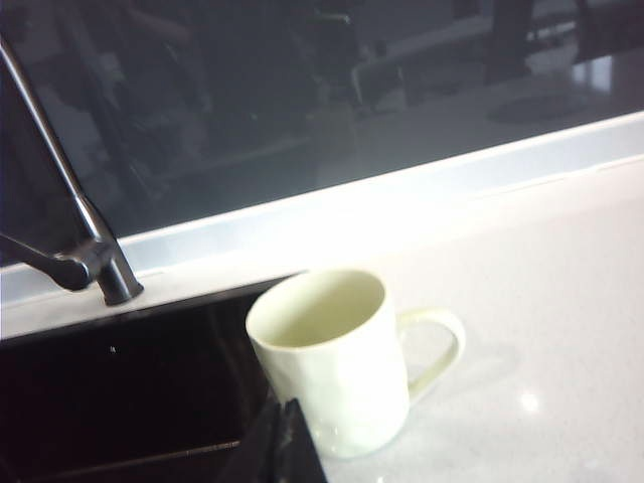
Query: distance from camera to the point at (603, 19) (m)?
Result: 0.533 metres
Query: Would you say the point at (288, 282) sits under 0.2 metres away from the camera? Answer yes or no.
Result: no
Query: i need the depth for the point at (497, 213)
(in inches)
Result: 21.2 inches
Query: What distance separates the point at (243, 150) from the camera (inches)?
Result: 23.1 inches
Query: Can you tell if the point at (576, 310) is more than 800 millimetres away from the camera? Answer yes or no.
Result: no
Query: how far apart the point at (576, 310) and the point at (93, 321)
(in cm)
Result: 48.9 centimetres
